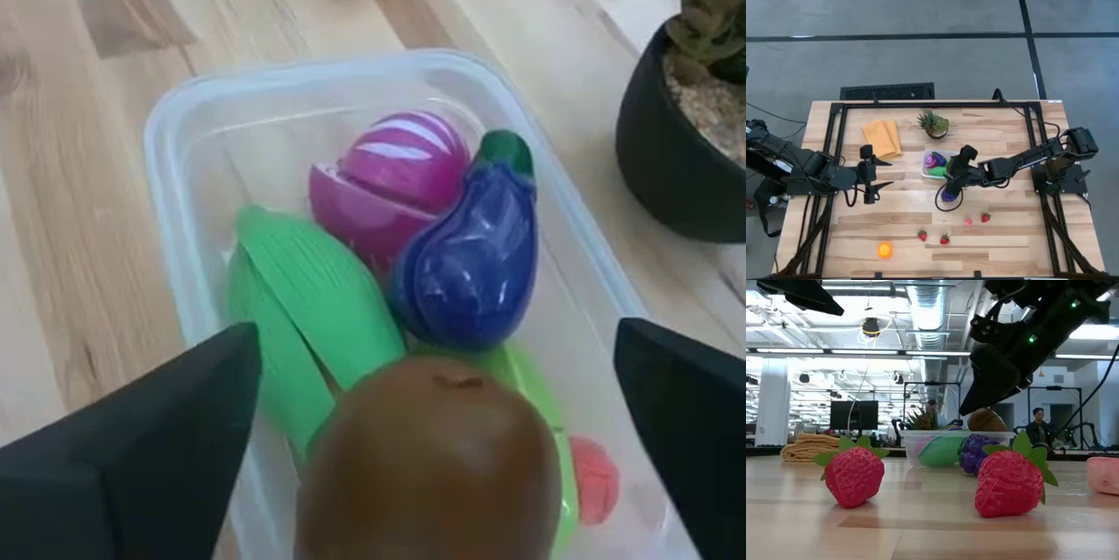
In the wrist camera image, pointing straight at the round brown toy fruit at (425, 450) requires the gripper to move down.
